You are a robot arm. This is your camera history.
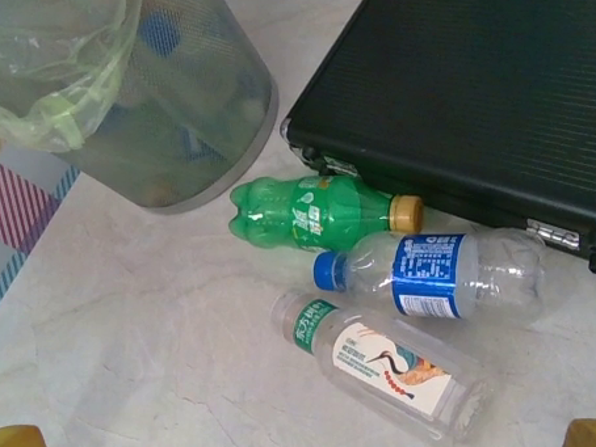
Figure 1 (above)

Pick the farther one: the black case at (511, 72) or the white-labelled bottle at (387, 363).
black case
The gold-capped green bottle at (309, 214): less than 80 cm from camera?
Yes.
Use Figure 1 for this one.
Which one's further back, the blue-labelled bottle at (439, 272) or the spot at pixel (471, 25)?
spot at pixel (471, 25)
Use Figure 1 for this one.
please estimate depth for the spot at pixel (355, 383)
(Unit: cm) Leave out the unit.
31.4
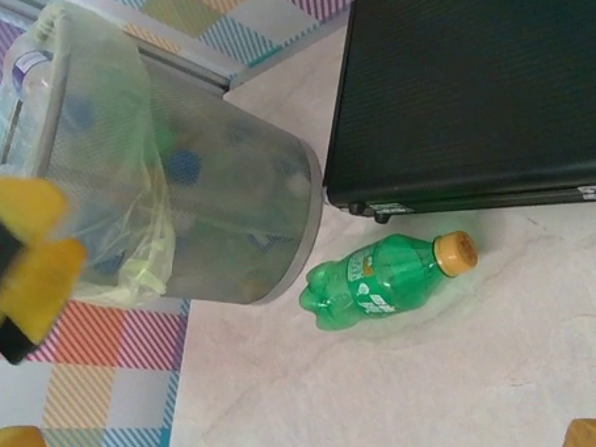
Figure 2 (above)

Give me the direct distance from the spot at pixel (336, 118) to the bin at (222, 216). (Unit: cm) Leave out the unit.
13.7
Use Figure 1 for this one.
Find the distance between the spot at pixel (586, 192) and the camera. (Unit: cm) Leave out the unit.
29.7
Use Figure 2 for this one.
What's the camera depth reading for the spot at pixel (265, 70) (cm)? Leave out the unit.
76.4
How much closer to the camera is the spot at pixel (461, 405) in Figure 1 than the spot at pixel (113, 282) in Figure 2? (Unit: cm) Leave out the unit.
17.7
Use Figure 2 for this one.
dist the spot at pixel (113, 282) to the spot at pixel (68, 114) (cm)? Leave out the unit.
15.2
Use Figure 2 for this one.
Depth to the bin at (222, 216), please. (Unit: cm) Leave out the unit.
48.1
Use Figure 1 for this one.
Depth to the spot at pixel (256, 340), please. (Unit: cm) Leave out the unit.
43.0
